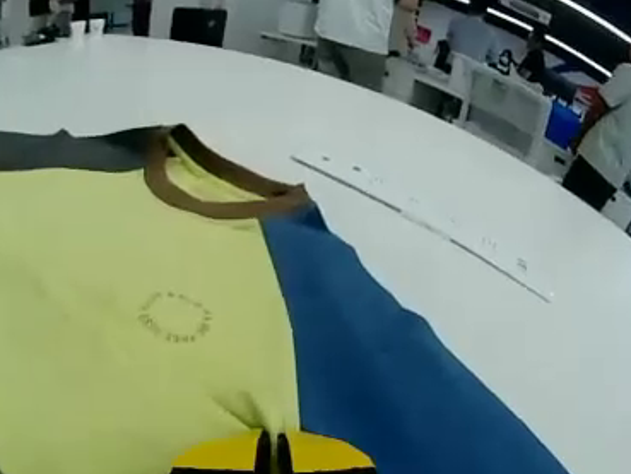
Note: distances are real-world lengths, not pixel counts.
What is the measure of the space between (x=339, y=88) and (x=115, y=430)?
80.5 centimetres

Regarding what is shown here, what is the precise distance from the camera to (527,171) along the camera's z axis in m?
0.680

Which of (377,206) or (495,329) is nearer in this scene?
(495,329)

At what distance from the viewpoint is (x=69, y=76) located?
53.3 cm

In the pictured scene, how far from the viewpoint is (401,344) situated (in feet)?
0.608

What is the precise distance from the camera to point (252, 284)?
19.5cm

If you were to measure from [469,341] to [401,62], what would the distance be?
2489mm

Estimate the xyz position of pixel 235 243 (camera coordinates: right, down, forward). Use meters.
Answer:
(-0.050, 0.004, 0.222)

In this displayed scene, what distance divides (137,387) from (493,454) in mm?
166

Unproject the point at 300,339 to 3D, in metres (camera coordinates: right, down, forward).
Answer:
(-0.007, 0.050, 0.171)

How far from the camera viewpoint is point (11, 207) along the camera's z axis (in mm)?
187

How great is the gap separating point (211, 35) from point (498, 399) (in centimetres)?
278.2

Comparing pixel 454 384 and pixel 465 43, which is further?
pixel 465 43

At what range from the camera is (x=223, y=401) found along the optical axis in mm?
127

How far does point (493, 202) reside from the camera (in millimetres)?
434

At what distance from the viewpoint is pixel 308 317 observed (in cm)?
18.5

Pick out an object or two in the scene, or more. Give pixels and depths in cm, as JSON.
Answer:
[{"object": "soft yellow long-sleeved shirt", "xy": [101, 334], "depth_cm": 13.4}, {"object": "smooth white table", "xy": [554, 325], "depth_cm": 25.1}]

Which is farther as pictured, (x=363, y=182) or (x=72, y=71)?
(x=72, y=71)
